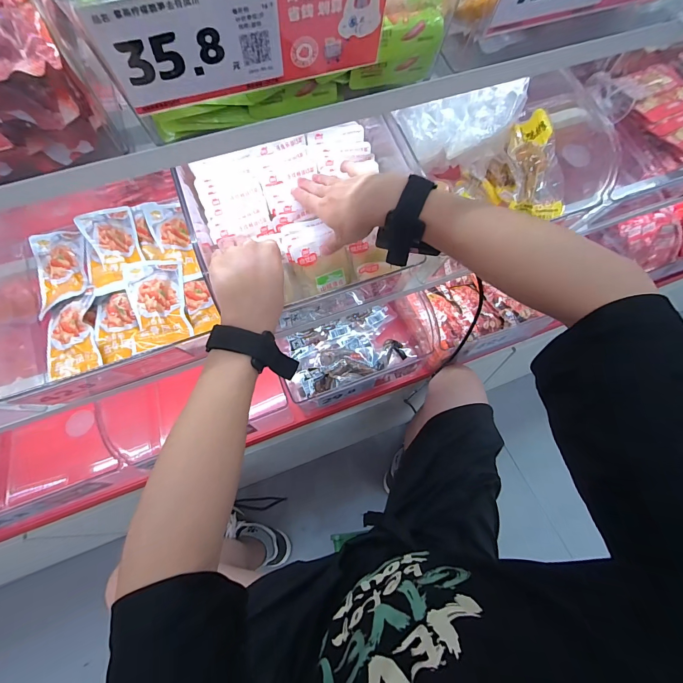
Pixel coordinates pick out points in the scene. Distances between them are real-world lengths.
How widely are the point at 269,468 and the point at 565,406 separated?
0.722 metres

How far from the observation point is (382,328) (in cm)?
62.8

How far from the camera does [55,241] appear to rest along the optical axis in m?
0.471

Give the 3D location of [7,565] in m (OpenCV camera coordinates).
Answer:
(-1.149, 0.769, 1.150)

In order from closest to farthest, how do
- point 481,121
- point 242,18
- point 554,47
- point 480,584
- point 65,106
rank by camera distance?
point 242,18 → point 65,106 → point 554,47 → point 481,121 → point 480,584

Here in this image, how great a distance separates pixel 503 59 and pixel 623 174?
0.486 m

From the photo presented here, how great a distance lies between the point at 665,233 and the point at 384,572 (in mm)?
744

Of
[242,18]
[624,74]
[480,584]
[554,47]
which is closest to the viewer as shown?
[242,18]

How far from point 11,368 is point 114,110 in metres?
0.357

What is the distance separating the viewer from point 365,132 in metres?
0.445

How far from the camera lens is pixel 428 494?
0.519 metres

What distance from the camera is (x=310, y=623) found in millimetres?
432

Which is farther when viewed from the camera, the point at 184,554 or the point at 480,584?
the point at 480,584

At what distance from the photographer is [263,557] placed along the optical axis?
2.320 ft

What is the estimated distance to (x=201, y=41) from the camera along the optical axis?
7.65 inches

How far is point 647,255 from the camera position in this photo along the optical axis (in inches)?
25.33

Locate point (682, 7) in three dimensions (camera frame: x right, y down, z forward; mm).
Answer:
(306, -301, 301)

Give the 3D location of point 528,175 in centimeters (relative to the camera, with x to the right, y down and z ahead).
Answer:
(24.9, -22.0, 44.5)

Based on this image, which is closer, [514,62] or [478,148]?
[514,62]

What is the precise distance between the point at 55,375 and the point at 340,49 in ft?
1.518

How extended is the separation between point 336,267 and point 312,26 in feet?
0.811

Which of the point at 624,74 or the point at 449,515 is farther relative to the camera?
the point at 624,74

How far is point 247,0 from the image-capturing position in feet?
0.602
